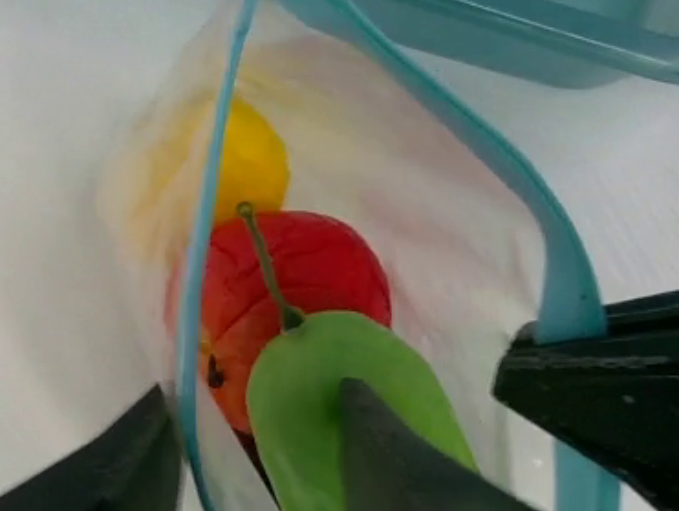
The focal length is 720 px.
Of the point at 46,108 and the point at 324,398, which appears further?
the point at 46,108

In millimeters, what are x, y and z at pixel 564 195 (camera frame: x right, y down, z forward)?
(101, -27, 340)

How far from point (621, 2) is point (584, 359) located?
11.38 inches

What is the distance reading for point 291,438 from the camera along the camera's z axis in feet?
0.508

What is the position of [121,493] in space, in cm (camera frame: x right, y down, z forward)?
(-2.6, 2.9, 8.3)

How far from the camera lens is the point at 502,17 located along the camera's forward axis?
24.9 centimetres

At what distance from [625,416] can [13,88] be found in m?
0.265

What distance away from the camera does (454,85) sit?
33.6cm

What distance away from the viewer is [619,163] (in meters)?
0.349

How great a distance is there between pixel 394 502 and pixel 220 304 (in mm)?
106

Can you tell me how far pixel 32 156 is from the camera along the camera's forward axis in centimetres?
28.6

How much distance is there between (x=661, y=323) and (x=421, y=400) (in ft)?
0.182

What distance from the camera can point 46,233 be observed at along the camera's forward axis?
0.282 meters

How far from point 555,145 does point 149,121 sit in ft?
0.600

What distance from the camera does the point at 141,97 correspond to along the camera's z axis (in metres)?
0.301

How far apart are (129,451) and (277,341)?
0.072 meters

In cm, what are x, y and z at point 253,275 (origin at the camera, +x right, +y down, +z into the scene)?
(-2.3, 0.5, 18.5)

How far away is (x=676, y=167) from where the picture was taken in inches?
13.98

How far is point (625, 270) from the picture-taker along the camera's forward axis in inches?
13.38

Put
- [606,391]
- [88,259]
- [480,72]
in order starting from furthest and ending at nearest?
[480,72]
[88,259]
[606,391]

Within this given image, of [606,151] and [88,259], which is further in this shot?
[606,151]

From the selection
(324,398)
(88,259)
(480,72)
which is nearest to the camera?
(324,398)

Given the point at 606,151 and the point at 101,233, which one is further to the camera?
the point at 606,151
